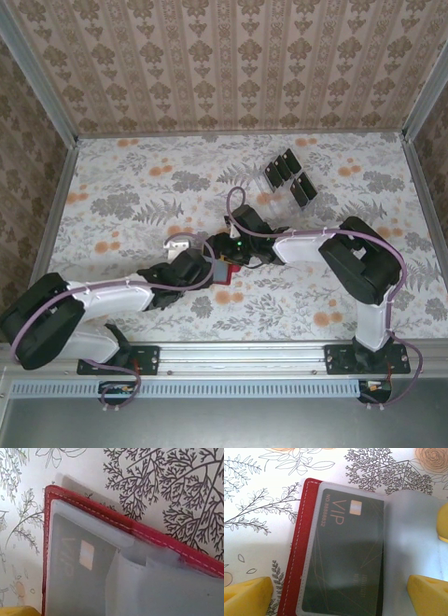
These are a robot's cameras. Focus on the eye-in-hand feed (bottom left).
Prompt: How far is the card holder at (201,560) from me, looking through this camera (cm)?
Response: 10.0 centimeters

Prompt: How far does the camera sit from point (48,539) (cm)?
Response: 15.8 centimeters

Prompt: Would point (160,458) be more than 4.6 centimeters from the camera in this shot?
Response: yes

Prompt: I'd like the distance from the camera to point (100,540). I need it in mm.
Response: 125 millimeters

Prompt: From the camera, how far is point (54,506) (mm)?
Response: 148 millimeters

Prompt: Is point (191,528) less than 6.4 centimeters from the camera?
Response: no

